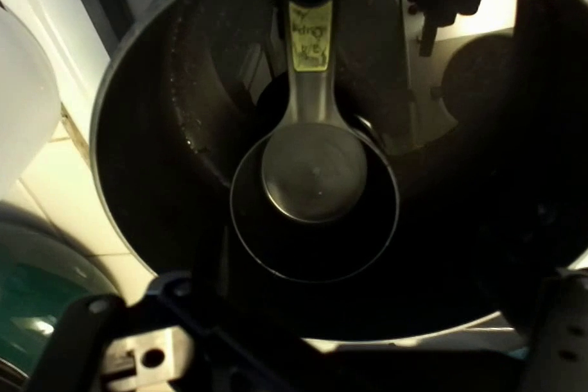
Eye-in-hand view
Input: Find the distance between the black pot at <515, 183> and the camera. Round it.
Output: Depth: 22 cm.
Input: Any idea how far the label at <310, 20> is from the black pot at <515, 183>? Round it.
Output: It's about 13 cm.
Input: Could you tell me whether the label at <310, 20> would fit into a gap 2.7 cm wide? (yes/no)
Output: Yes
